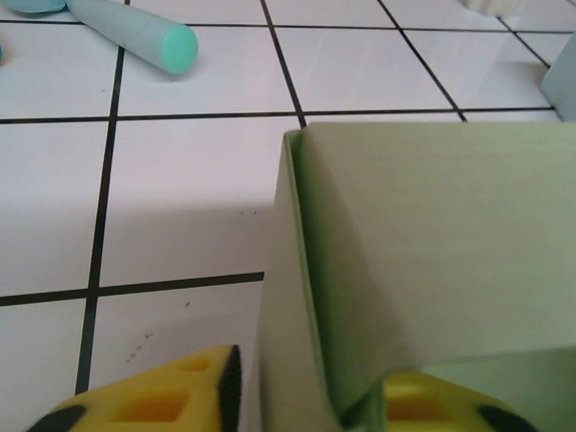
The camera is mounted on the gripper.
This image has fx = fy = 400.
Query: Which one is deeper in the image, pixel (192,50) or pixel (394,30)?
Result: pixel (394,30)
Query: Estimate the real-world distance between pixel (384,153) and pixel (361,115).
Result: about 160 mm
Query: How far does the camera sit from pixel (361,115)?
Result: about 229 mm
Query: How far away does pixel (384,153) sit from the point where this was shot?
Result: about 77 mm
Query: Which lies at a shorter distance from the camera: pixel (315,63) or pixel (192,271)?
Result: pixel (192,271)
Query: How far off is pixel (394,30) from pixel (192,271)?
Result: about 248 mm
